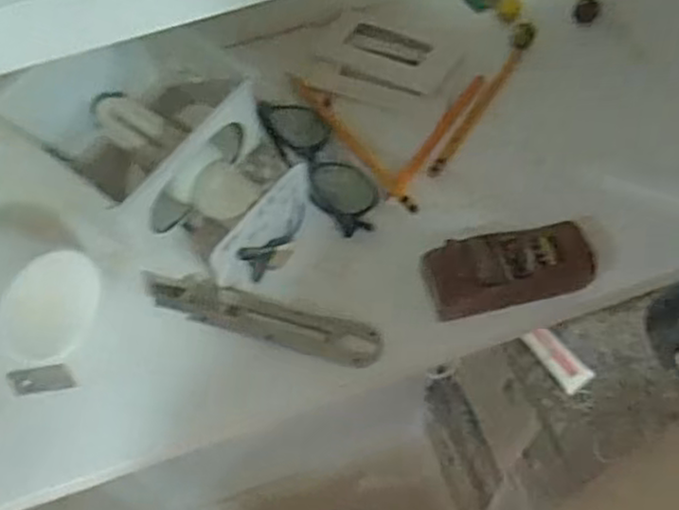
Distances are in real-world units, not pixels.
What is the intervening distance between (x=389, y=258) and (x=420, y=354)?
0.074 m

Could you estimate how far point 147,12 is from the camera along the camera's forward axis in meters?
0.189

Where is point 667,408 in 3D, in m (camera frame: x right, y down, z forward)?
(0.492, 0.230, 1.131)

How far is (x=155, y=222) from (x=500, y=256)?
243 millimetres

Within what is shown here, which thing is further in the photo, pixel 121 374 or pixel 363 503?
pixel 363 503

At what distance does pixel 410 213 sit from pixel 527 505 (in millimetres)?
976

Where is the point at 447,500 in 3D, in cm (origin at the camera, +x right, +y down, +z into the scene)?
(29.0, 66.4, 200.3)

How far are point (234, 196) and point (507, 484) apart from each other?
1127 millimetres

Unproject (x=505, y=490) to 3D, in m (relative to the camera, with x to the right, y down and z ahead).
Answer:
(0.320, 0.455, 1.441)

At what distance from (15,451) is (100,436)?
0.054 metres

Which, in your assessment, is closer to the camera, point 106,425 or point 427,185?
point 106,425

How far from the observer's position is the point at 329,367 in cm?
48.8

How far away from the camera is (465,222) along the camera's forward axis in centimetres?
54.5

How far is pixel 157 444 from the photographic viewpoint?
0.467 metres

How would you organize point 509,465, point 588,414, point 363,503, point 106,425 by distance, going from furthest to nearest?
point 363,503
point 509,465
point 588,414
point 106,425

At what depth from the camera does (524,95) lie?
1.942ft

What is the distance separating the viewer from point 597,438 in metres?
1.098

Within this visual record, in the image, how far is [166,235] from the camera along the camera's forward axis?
52.6cm

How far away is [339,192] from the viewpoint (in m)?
0.542

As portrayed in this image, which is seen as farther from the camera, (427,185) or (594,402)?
(594,402)

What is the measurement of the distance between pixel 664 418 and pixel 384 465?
1052mm

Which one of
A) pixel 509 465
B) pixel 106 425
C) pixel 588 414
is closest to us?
pixel 106 425

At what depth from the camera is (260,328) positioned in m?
0.493
